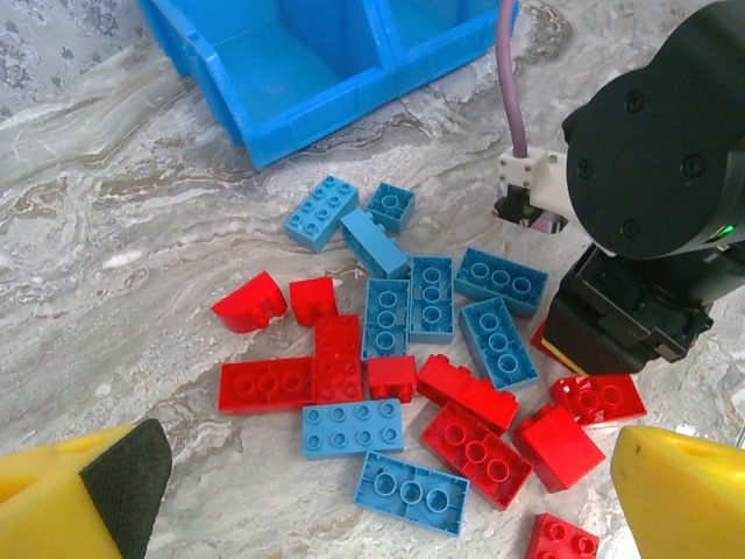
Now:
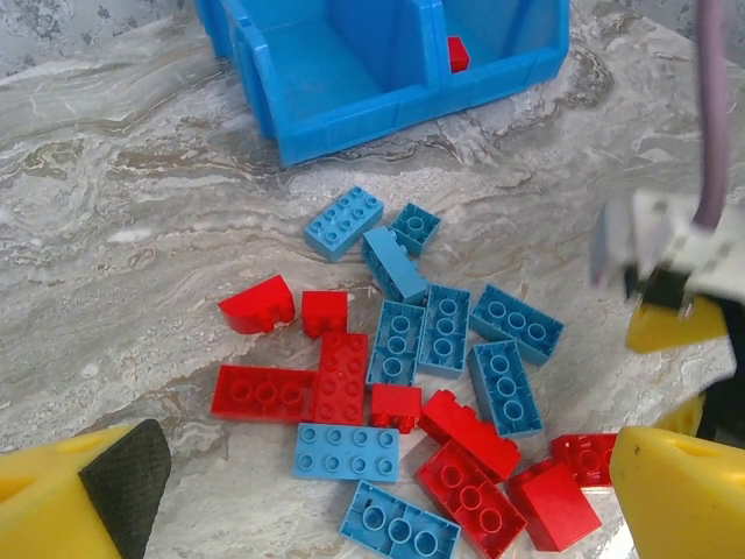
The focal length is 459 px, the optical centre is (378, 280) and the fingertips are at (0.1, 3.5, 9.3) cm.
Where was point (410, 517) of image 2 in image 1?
[421, 479]
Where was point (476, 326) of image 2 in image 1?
[462, 289]
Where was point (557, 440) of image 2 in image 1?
[555, 386]
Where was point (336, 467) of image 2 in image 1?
[343, 442]
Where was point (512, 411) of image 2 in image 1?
[507, 365]
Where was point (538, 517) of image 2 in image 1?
[543, 461]
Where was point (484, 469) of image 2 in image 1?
[486, 423]
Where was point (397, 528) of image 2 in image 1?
[410, 491]
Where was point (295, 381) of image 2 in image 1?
[294, 368]
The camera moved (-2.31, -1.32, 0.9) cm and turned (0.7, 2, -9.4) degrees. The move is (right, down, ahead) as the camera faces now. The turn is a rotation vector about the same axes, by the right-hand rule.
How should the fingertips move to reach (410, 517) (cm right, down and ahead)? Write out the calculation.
In image 1: (421, 479)
Lens distortion: small
Without the rotation = (421, 479) rotated by (-0.7, -2, 9.4) degrees = (372, 488)
Disparity in x = 372 - 410 = -38 px
Pixels from centre = 372 - 378 = -6 px
Depth = (focal length * move right - pixels from centre * move ahead) / disparity = (459 * (-2.31) - (-6) * 0.9) / (-38) = (-1060.29 - (-5.4)) / (-38) = -1054.89 / (-38) = 27.8 cm
Right of the camera: about 2.0 cm
Down from the camera: about 14.5 cm
Offset = (right, down, depth) - fingertips = (2.0, 14.5, 27.8) - (0.1, 3.5, 9.3) = (1.9, 11.0, 18.5) cm
Between the fingers? no
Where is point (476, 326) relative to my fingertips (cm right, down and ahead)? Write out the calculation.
In image 1: (462, 289)
Lens distortion: small
Without the rotation = (462, 289) rotated by (-0.7, -2, 9.4) degrees = (443, 307)
Disparity in x = 443 - 476 = -33 px
Pixels from centre = 443 - 378 = 65 px
Depth = (focal length * move right - pixels from centre * move ahead) / disparity = (459 * (-2.31) - 65 * 0.9) / (-33) = (-1060.29 - 58.5) / (-33) = -1118.79 / (-33) = 33.9 cm
Right of the camera = (x - centre x) * depth / focal length = (476 - 378) * 33.9 / 459 = 7.2 cm
Down from the camera = (y - centre y) * depth / focal length = (326 - 280) * 33.9 / 459 = 3.4 cm
Offset = (right, down, depth) - fingertips = (7.2, 3.4, 33.9) - (0.1, 3.5, 9.3) = (7.1, -0.1, 24.6) cm
Between the fingers? no
